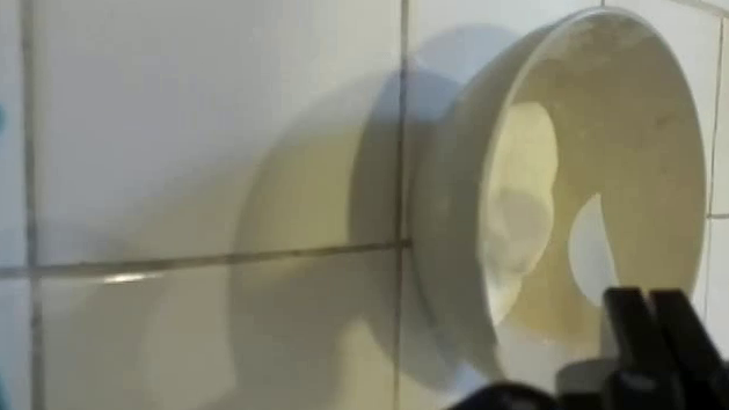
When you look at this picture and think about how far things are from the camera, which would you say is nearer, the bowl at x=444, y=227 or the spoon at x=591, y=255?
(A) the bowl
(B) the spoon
(A)

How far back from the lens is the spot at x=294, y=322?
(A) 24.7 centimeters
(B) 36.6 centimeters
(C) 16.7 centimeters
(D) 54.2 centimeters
(A)

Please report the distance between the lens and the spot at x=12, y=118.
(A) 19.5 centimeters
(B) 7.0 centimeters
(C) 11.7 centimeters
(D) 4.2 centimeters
(A)

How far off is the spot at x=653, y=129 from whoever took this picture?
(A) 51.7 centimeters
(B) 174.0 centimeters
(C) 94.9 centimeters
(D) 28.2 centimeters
(D)

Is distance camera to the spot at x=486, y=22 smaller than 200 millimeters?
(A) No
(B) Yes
(A)

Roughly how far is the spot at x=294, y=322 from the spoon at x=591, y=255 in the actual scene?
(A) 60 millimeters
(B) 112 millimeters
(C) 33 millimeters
(B)

